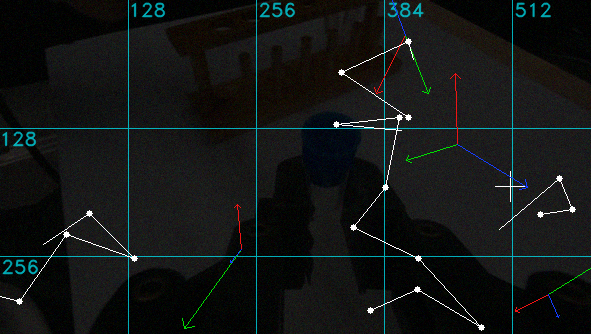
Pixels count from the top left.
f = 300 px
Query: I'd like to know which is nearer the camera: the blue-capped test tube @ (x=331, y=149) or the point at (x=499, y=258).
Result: the blue-capped test tube @ (x=331, y=149)
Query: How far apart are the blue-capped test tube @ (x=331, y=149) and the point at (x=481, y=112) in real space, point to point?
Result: 317 mm
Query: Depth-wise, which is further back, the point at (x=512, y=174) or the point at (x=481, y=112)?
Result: the point at (x=481, y=112)
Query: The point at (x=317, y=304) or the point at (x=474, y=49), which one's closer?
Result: the point at (x=317, y=304)
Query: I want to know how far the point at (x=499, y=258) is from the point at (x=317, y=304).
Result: 139 mm
